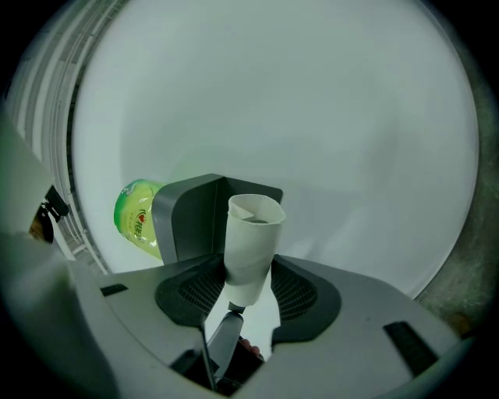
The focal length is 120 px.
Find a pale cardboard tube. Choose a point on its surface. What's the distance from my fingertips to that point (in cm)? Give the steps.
Where the fingertips would meet: pixel (241, 251), depth ≈ 10.7 cm
Pale cardboard tube: pixel (246, 248), depth ≈ 7.1 cm
Ahead = object depth − fingertip depth = 7.1 − 10.7 = -3.6 cm
Right of the fingertips ≈ 0.6 cm
Down from the fingertips ≈ -1.9 cm
Distance = √(ahead² + right² + down²) = √((-3.6)² + 0.6² + (-1.9)²) = 4.1 cm
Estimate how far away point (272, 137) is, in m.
0.12
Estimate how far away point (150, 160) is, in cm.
16.1
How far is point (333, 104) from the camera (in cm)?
9.5
